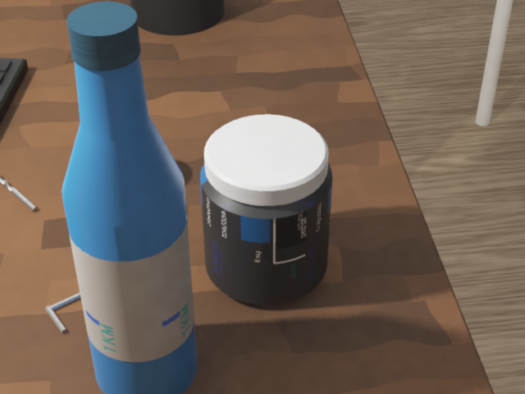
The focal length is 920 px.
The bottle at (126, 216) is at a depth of 43.3 cm.
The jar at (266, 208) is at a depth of 53.0 cm.
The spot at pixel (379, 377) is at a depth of 53.9 cm.
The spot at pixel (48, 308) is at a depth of 57.7 cm.
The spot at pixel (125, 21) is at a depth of 39.4 cm.
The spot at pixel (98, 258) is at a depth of 45.0 cm.
